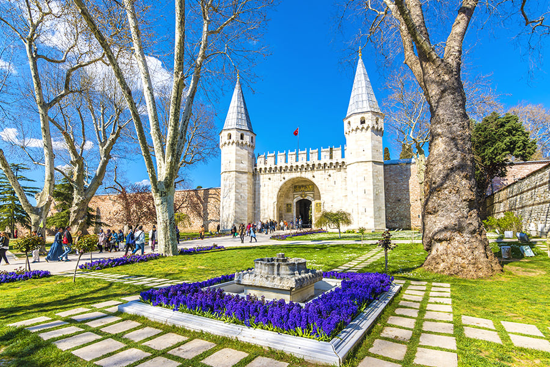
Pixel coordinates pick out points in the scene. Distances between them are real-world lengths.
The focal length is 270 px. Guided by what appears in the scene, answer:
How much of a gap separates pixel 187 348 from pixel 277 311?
0.96m

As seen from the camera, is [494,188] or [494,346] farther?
[494,188]

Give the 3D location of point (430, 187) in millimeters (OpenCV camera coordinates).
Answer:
(3808, 97, 6621)

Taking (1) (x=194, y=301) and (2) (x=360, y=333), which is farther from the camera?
(1) (x=194, y=301)

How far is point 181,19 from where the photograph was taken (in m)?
8.56

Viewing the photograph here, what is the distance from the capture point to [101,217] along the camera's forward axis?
3475 centimetres

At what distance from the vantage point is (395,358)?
2.43 meters

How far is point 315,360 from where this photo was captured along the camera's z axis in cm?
235

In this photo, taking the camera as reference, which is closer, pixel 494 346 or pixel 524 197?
pixel 494 346

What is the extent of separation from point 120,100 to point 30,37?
196 inches

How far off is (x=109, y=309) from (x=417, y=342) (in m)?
4.02

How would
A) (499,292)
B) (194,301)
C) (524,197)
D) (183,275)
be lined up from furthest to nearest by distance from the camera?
(524,197), (183,275), (499,292), (194,301)

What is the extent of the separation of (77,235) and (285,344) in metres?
15.7

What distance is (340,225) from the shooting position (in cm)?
2464

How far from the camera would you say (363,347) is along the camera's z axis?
267cm

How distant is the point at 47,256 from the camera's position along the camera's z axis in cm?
1082

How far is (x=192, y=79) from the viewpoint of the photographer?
406 inches

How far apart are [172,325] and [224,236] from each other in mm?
21077

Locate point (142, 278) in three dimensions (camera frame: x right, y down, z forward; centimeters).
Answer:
(-322, 229, 655)

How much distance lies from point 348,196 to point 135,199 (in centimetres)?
1889

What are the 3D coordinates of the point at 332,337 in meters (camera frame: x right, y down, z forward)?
(0.56, 1.51, 2.66)

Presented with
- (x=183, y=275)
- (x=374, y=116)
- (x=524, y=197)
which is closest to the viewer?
(x=183, y=275)

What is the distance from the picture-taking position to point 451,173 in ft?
20.5
